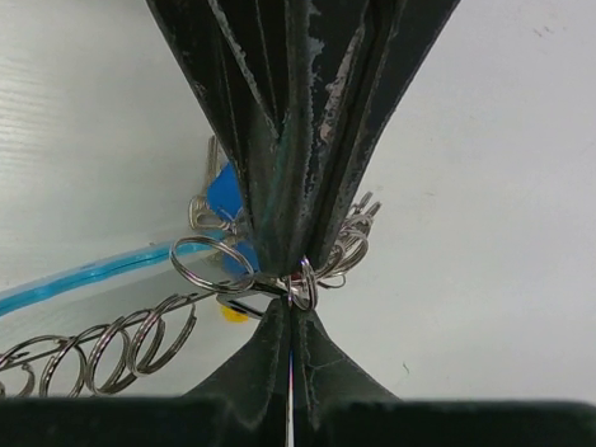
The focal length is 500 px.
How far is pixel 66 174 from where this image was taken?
0.767 feet

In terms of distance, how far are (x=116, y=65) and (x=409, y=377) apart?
261 mm

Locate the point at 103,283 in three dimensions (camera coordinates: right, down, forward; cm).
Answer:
(-9.5, 2.9, 23.9)

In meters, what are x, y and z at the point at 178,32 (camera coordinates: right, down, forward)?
(-0.027, -0.043, 0.114)

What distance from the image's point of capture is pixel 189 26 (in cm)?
11.4

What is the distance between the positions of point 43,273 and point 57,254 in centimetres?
1.1

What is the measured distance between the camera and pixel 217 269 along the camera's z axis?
26.8 cm

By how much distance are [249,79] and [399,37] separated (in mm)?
30

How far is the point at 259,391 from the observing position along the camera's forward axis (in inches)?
3.07

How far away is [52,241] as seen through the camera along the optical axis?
23.0cm

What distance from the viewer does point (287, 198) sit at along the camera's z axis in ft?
0.33

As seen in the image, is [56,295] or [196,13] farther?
[56,295]

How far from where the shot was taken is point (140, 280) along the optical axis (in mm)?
248

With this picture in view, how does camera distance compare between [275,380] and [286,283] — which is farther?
[286,283]

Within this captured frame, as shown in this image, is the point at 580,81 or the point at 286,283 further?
the point at 580,81

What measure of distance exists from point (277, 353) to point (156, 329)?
0.16 m

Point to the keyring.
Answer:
(301, 286)

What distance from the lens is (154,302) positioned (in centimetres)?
25.1
